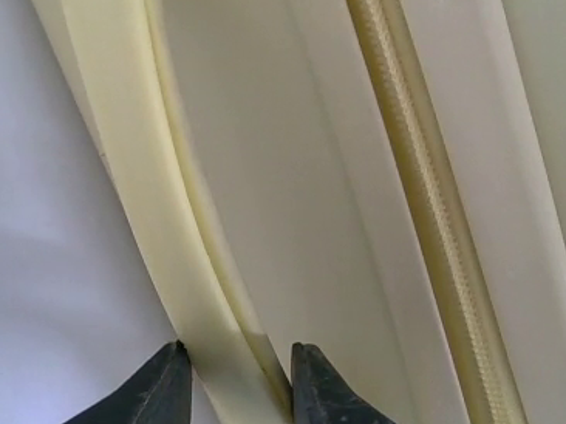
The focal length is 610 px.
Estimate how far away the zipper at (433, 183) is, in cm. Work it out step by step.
Physical span ≈ 1.2 cm
Edge pixels: (406, 192), (453, 178)
Span in pixels = √((453 - 406)² + (192 - 178)²) = 49 px
Depth = focal length × physical span / span in pixels = 610 × 1.2 / 49 = 14.9 cm
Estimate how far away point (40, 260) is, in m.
0.185
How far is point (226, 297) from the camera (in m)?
0.139
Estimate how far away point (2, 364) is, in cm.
17.0
